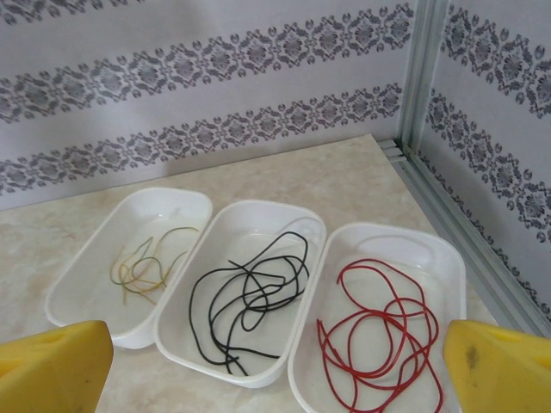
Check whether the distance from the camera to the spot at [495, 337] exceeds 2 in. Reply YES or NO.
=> YES
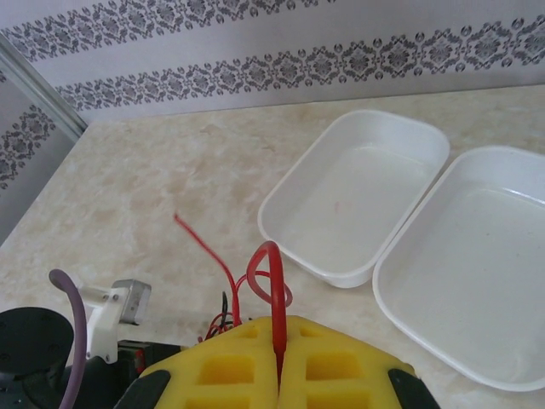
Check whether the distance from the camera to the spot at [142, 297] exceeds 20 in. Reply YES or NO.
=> NO
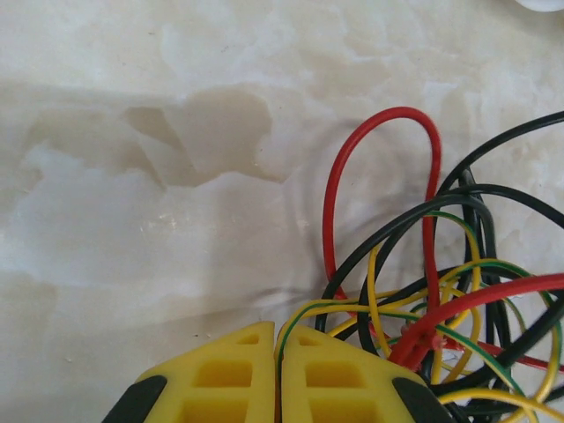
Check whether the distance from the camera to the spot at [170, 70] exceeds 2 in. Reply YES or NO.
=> YES
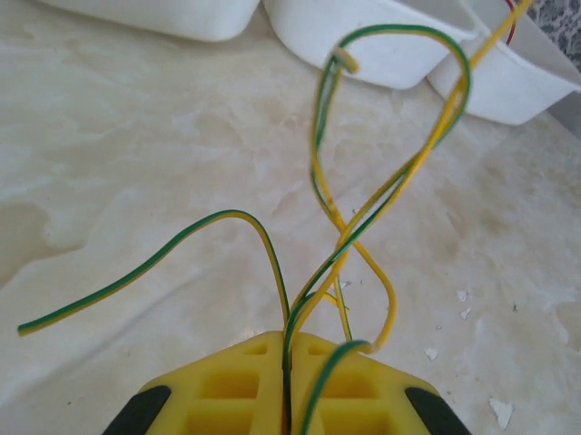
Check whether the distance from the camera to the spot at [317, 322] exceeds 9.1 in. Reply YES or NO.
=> NO
